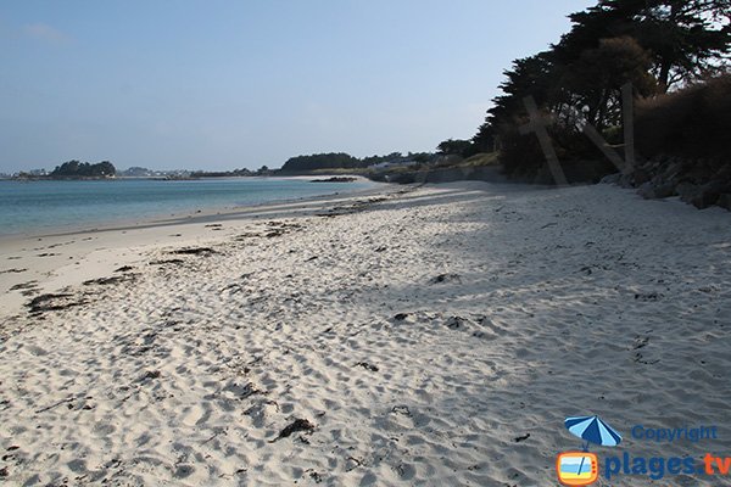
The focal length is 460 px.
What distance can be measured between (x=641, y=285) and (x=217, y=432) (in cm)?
603

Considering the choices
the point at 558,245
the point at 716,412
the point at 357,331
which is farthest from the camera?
the point at 558,245

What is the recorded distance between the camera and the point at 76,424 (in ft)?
14.2

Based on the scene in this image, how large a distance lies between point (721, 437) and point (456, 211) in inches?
641

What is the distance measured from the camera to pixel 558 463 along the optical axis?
324cm

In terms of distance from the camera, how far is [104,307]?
26.9 ft

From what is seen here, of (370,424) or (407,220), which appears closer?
(370,424)

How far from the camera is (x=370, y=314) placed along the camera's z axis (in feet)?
22.2

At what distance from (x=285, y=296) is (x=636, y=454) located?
5.87 metres

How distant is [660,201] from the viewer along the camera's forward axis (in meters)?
14.6

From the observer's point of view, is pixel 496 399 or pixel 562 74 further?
pixel 562 74

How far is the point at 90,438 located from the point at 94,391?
1035mm

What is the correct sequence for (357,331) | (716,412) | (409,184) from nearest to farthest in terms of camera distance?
(716,412)
(357,331)
(409,184)

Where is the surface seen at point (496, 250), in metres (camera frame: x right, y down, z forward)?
(2.90, 0.15, 10.20)

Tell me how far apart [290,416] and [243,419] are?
17.4 inches

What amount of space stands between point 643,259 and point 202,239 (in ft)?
46.4

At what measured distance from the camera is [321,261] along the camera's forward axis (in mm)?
10867

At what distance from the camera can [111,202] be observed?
143ft

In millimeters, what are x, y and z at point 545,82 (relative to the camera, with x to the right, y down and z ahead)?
(16156, -14513, 41344)

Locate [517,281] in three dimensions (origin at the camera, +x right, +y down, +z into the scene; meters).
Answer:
(2.50, 0.63, 7.57)

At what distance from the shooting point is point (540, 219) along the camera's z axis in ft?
45.8

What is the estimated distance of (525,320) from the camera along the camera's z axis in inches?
232

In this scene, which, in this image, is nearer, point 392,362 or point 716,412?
point 716,412
